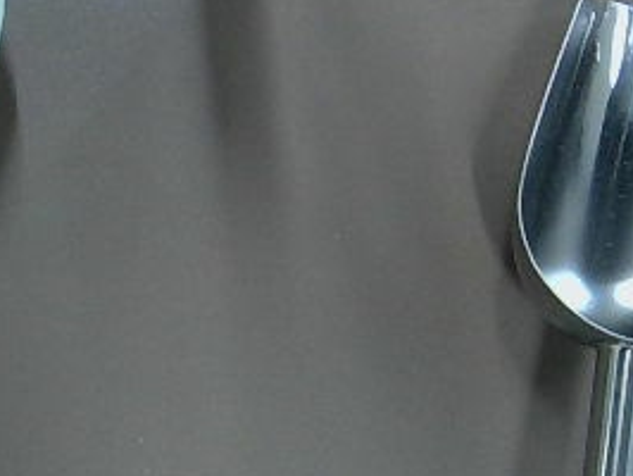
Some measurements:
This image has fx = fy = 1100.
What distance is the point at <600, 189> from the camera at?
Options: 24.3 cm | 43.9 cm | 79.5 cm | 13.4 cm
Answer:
43.9 cm
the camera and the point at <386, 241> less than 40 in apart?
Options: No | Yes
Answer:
Yes
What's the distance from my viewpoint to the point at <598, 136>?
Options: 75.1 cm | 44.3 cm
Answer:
44.3 cm
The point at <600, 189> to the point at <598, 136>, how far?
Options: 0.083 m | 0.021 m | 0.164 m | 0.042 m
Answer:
0.021 m
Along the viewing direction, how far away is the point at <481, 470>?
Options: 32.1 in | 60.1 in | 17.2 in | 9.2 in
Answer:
17.2 in
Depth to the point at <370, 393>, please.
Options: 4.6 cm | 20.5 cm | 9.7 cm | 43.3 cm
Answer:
43.3 cm
